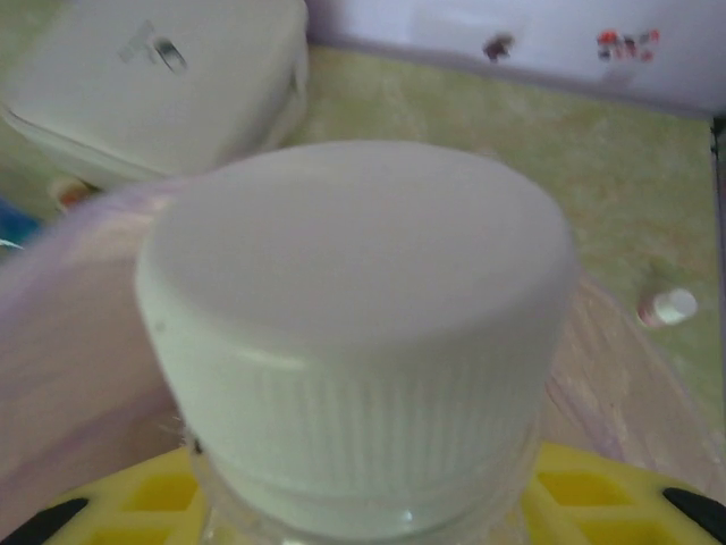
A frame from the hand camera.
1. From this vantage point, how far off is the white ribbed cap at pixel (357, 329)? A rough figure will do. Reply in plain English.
The range from the camera to the white ribbed cap at pixel (357, 329) is 5 cm.
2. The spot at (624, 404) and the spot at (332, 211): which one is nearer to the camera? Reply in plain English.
Of the spot at (624, 404) and the spot at (332, 211), the one in front from the camera's view is the spot at (332, 211).
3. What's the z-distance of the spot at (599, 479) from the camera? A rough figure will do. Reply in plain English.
In camera coordinates, the spot at (599, 479) has a depth of 7 cm.
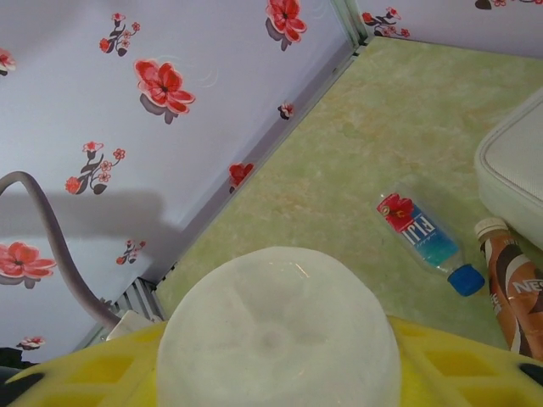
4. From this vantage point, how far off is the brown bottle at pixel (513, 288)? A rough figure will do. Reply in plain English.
The range from the camera to the brown bottle at pixel (513, 288) is 31 cm.
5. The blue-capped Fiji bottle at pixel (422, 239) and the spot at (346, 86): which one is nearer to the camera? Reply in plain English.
Of the blue-capped Fiji bottle at pixel (422, 239) and the spot at (346, 86), the one in front from the camera's view is the blue-capped Fiji bottle at pixel (422, 239).
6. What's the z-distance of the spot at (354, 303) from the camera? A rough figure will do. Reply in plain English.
In camera coordinates, the spot at (354, 303) has a depth of 7 cm.
